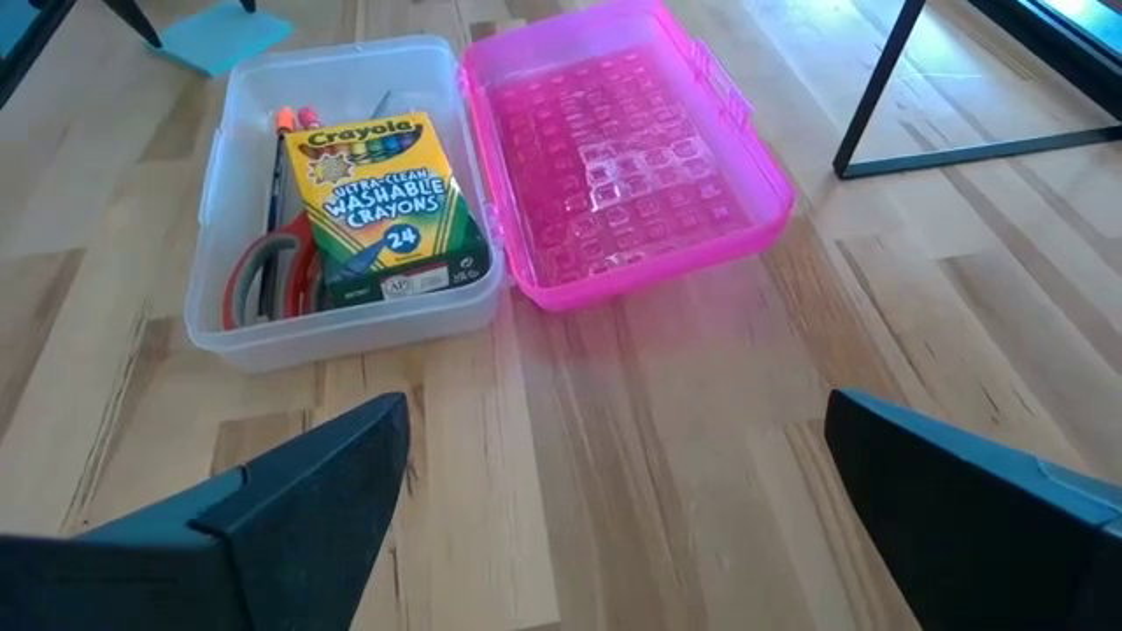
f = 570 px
Give me the width of the yellow-green crayon box at <398, 237>, please. About 6.7 cm.
What depth would a depth sensor at the camera report for the yellow-green crayon box at <398, 237>? About 25.1 cm.
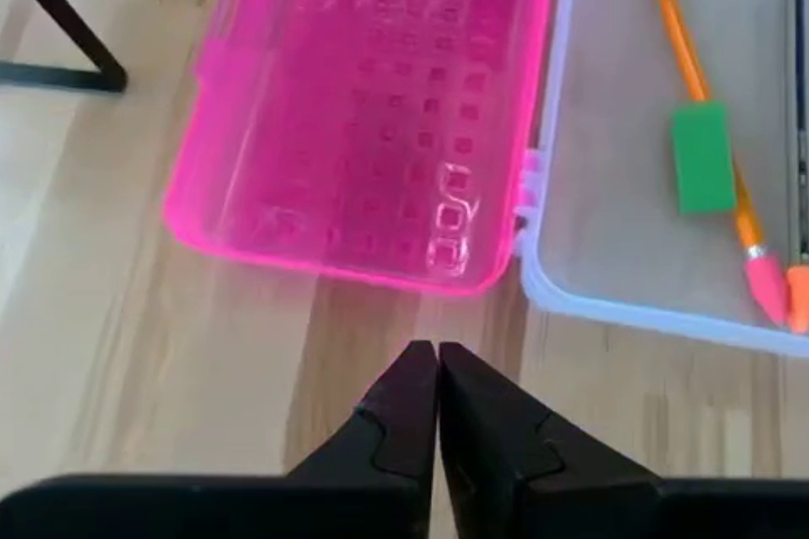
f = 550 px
What depth would a depth sensor at the camera report for the orange pencil at <764, 266>? About 21.3 cm.
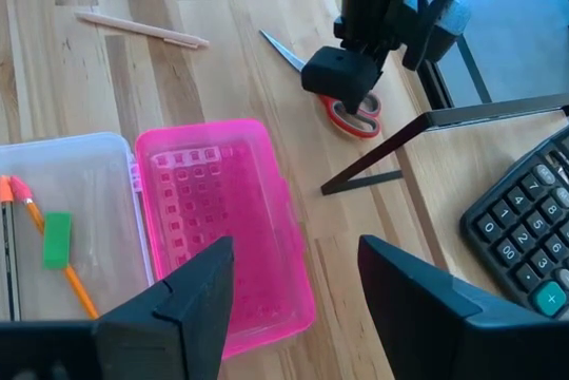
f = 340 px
What depth would a depth sensor at the camera report for the green eraser at <58, 220>? About 29.9 cm.
